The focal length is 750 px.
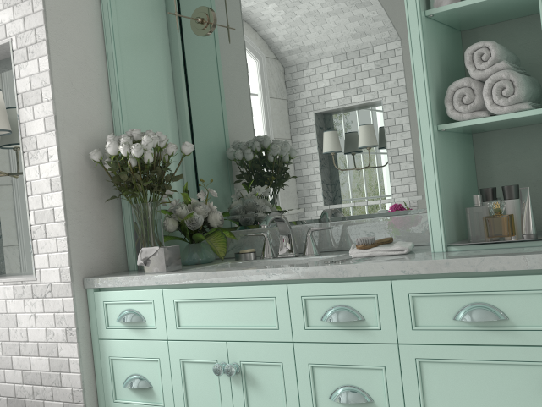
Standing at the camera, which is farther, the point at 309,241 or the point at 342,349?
the point at 309,241

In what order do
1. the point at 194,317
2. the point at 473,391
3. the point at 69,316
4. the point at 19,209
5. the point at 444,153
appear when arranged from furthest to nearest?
the point at 19,209, the point at 69,316, the point at 194,317, the point at 444,153, the point at 473,391

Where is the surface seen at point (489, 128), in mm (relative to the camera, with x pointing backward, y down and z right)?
(-2894, -284, 821)

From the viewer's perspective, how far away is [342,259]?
2.85 metres

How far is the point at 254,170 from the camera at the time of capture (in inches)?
143

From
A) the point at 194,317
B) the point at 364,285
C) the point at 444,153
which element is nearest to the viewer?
the point at 364,285

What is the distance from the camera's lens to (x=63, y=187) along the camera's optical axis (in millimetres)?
3245

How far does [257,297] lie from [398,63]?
1190mm

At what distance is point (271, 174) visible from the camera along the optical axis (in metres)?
3.59

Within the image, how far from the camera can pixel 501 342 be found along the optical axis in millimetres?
2326

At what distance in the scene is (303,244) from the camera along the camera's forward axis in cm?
350

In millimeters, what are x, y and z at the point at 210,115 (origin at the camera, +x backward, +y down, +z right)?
(-3769, -443, -308)

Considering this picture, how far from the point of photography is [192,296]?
296 centimetres

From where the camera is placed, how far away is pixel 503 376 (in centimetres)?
233

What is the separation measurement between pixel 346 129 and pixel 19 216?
167 cm

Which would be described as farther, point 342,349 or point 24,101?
point 24,101

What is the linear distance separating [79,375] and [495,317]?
1815 mm

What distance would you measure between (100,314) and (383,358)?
1.33 metres

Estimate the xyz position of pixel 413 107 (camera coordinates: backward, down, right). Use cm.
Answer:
(-320, -40, 60)

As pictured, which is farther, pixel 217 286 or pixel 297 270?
pixel 217 286

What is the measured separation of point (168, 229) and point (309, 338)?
1053 mm

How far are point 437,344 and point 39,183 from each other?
1878mm

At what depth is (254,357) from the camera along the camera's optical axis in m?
2.82
